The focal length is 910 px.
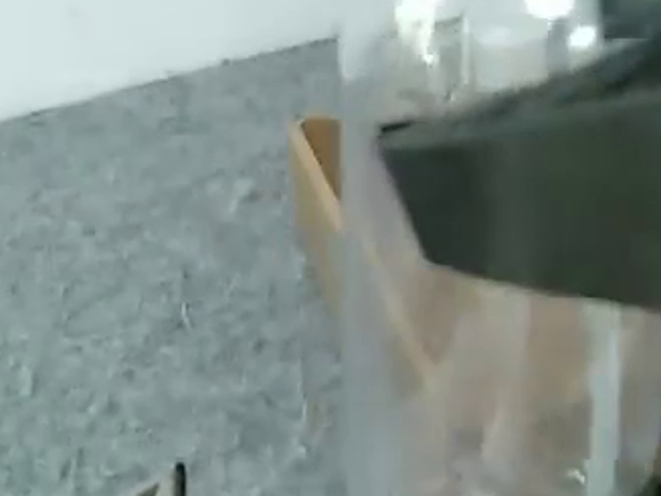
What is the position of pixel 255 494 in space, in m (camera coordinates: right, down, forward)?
(-0.021, 0.069, 0.249)

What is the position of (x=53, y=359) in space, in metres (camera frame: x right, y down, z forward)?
(-0.090, 0.036, 0.290)

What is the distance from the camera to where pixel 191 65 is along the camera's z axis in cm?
44.2

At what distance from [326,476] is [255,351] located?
52 millimetres

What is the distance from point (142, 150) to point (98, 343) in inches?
4.16

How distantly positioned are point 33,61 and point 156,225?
13.1 cm

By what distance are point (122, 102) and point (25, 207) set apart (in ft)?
0.25

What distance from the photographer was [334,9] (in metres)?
0.46

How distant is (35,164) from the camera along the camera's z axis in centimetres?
37.1

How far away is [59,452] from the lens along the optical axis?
26.3cm

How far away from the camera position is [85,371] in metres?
0.28

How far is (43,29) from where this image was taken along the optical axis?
412 mm

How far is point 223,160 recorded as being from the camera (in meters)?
0.36

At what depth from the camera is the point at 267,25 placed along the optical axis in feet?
1.46

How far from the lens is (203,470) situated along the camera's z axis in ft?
0.84

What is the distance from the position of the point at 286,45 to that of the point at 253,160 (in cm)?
11.3

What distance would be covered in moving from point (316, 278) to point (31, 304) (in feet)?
0.32

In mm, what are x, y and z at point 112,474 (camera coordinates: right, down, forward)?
(-63, 65, 256)
